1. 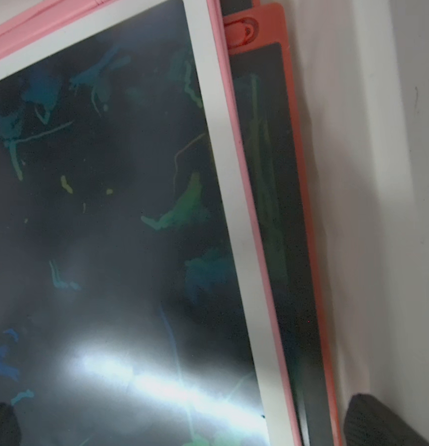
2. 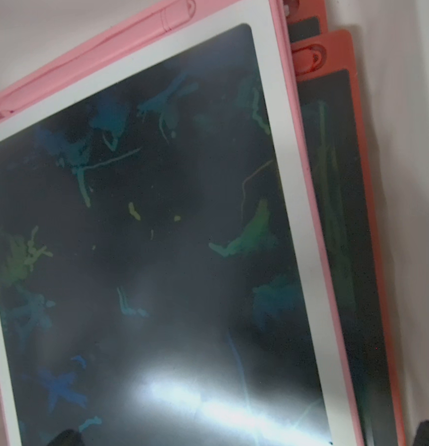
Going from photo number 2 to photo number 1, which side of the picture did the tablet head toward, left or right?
Left.
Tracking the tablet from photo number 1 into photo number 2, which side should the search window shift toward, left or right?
Right.
